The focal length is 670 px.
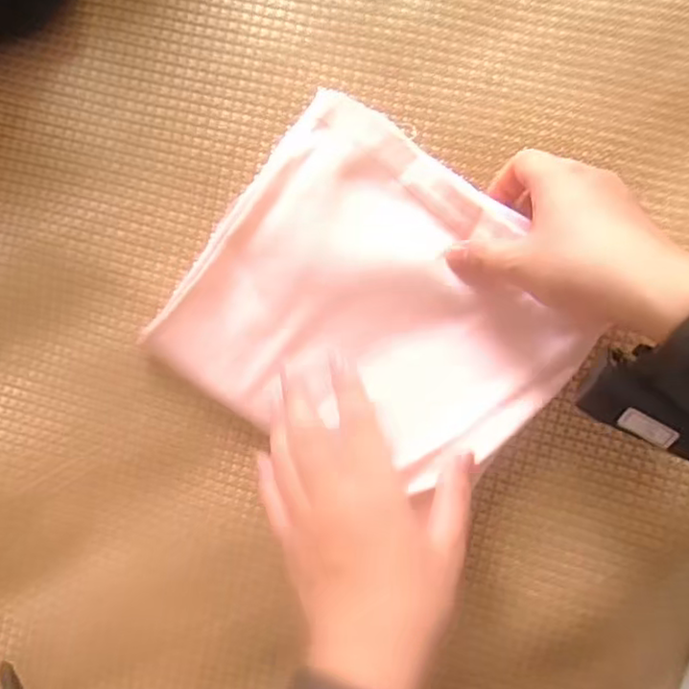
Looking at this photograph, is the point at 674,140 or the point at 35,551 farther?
the point at 35,551

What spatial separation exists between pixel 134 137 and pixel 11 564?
10.69 inches

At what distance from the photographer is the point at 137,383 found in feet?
1.307

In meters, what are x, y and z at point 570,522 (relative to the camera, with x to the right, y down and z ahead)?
(0.127, 0.100, 0.375)

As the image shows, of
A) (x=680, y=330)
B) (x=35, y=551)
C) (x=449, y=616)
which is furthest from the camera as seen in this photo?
(x=35, y=551)

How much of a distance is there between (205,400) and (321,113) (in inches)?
6.89

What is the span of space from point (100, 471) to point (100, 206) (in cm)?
16.0

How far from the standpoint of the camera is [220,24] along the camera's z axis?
0.398 meters

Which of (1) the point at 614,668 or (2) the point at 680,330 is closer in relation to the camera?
(2) the point at 680,330

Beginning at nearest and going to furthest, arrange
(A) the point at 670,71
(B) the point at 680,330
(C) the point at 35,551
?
(B) the point at 680,330, (A) the point at 670,71, (C) the point at 35,551

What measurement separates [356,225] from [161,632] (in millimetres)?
267

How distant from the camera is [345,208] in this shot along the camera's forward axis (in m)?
0.359

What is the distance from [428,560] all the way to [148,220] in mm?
252

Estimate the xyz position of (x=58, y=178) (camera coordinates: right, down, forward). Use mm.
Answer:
(-174, -101, 405)

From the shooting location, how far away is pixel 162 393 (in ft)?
1.297

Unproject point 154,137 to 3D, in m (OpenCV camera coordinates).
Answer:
(-0.115, -0.125, 0.402)

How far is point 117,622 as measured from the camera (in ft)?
1.324

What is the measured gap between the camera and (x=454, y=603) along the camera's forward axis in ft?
0.994

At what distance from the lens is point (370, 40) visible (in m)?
0.386

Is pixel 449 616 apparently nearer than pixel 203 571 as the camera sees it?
Yes

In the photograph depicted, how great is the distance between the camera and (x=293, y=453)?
0.329 meters

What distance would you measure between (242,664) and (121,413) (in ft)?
0.541

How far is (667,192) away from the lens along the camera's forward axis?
371 mm
